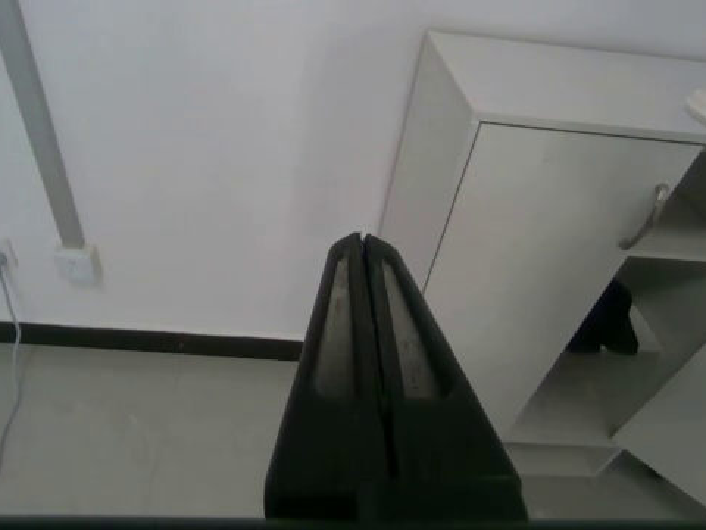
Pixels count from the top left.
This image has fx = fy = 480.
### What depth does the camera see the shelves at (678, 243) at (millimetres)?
748 millimetres

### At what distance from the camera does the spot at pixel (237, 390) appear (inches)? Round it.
43 inches

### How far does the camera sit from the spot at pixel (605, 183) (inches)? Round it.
22 inches

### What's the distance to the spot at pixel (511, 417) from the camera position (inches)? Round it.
35 inches

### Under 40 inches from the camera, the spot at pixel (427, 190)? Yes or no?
Yes

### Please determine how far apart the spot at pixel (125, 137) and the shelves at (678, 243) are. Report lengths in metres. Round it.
0.87 metres

